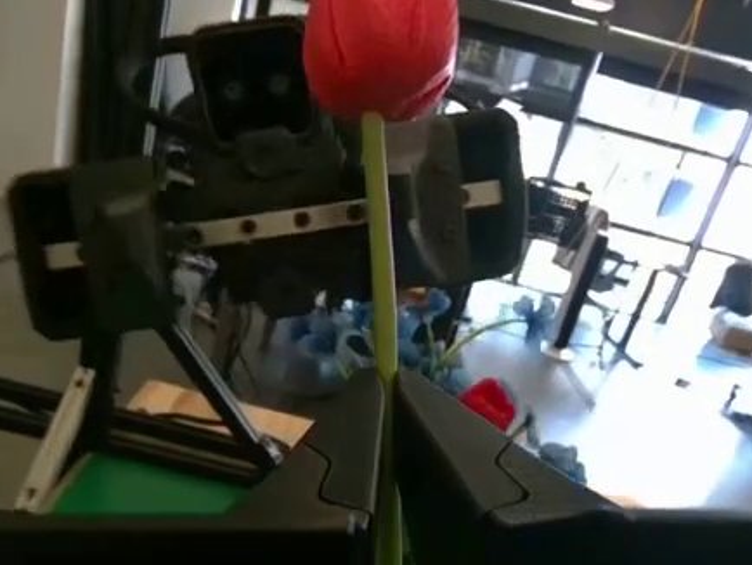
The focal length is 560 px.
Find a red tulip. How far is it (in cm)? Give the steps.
Location: (378, 38)
Endpoints: (305, 58), (453, 58)
Size in pixels = 453 - 305 = 148 px
Physical size ≈ 3.2 cm
Distance = focal length × physical size / size in pixels = 560 × 3.2 / 148 = 12.1 cm
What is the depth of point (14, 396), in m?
0.686
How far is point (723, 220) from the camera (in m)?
4.523
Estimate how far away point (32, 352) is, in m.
2.372
